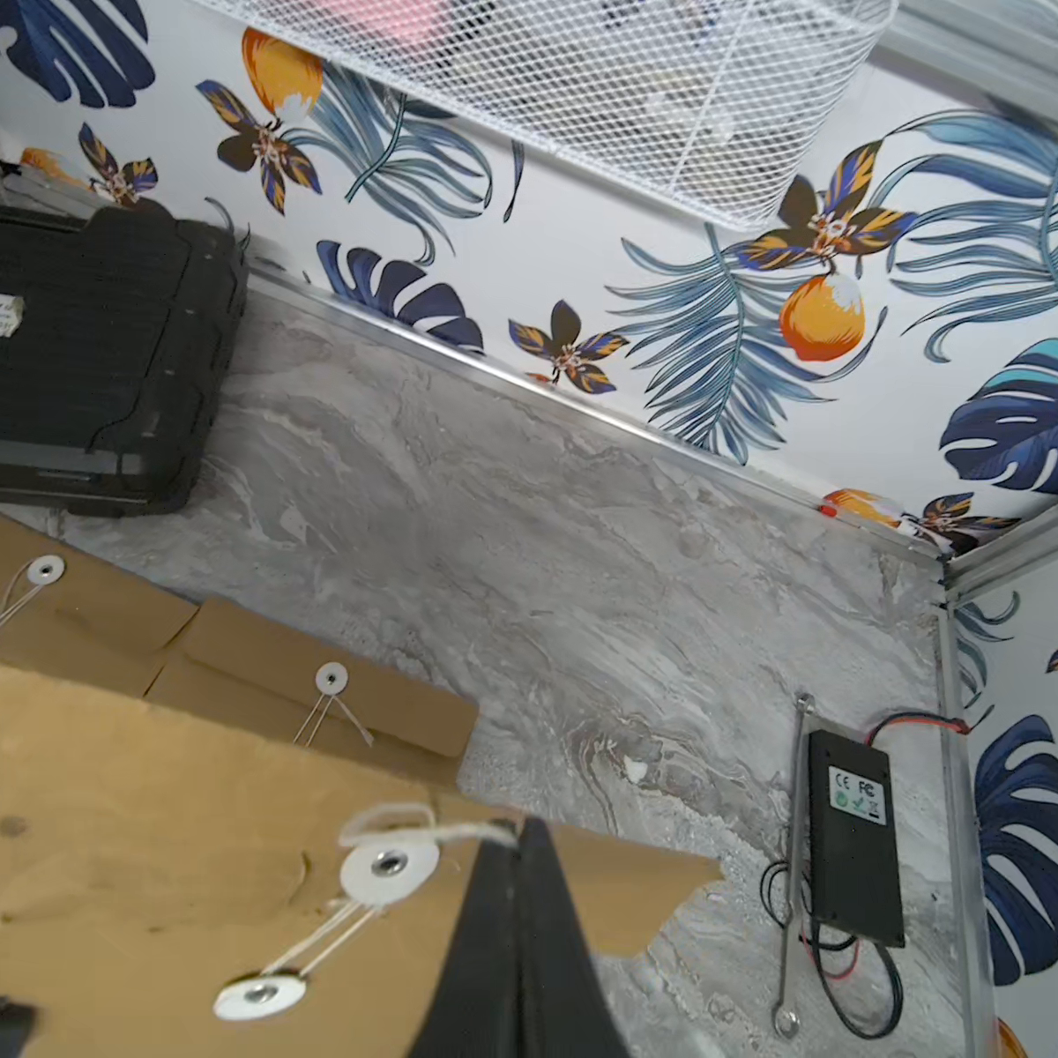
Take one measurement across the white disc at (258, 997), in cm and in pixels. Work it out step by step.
Physical span ≈ 2.7 cm
Edge pixels: (213, 1004), (306, 990)
Span in the image = √((306 - 213)² + (1004 - 990)²) = 94 px
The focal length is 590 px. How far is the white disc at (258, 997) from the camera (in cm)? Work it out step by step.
Depth = focal length × physical span / span in the image = 590 × 2.7 / 94 = 16.9 cm
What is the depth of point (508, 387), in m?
0.67
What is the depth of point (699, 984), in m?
0.44
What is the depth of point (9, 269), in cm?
50.4
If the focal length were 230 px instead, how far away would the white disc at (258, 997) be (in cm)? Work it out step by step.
Depth = focal length × physical span / span in the image = 230 × 2.7 / 94 = 6.6 cm
